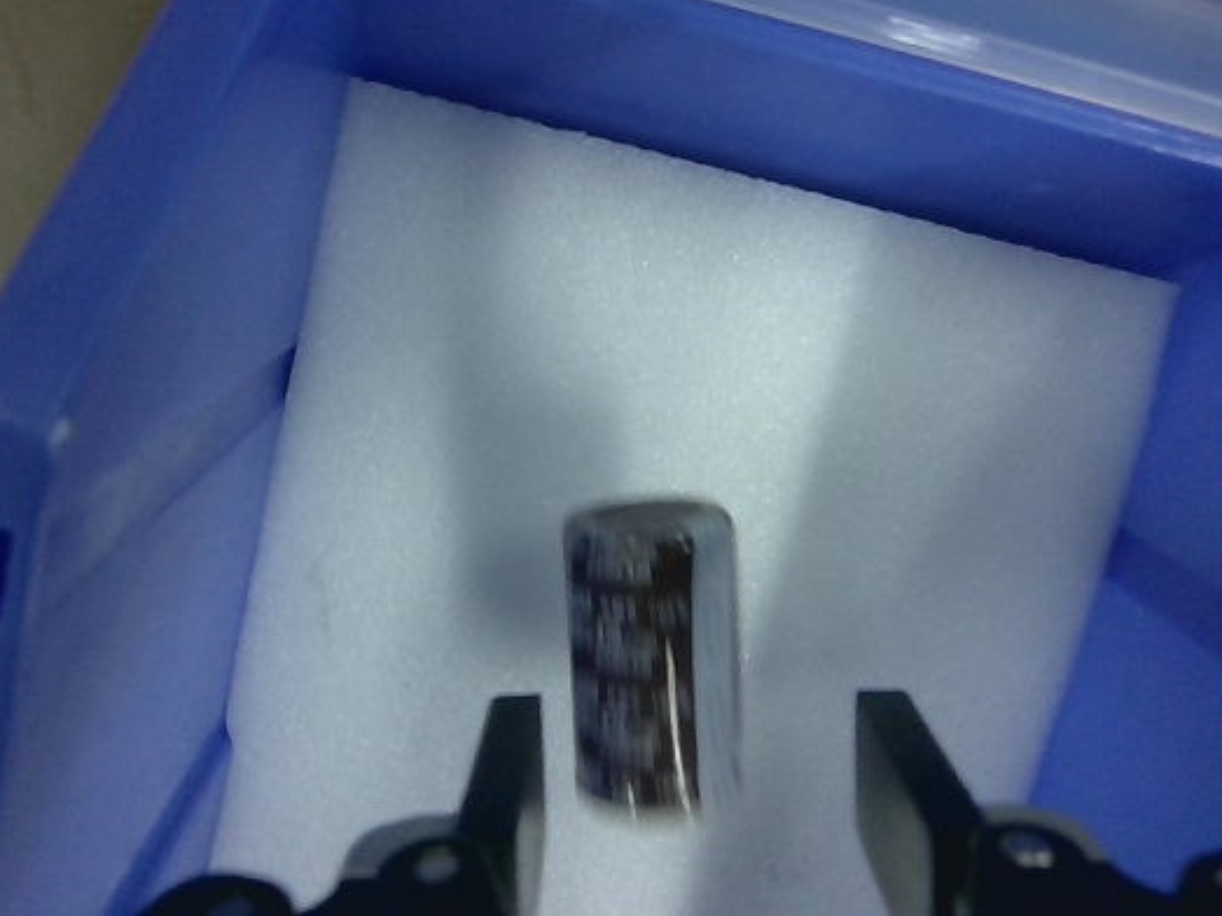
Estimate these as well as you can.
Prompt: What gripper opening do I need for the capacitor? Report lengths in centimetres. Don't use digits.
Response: Three centimetres.

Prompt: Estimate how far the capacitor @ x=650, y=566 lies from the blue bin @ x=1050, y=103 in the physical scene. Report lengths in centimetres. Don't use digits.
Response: Ten centimetres.

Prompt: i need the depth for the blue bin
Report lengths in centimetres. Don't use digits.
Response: Eighteen centimetres.

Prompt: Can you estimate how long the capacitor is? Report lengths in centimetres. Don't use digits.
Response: Five centimetres.

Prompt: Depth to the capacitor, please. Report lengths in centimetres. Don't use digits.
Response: Eighteen centimetres.

